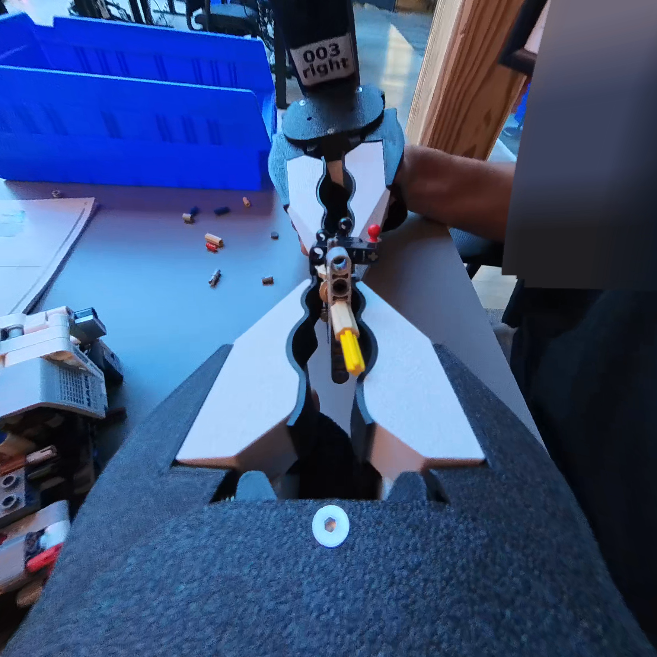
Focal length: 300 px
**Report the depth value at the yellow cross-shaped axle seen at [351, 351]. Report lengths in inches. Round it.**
3 in

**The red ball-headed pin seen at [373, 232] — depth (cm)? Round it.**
16 cm

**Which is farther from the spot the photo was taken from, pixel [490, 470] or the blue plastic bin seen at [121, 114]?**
the blue plastic bin seen at [121, 114]

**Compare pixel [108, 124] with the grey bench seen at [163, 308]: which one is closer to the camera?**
the grey bench seen at [163, 308]

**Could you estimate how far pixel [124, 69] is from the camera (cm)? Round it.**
39 cm

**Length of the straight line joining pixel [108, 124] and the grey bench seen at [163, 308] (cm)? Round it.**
20 cm

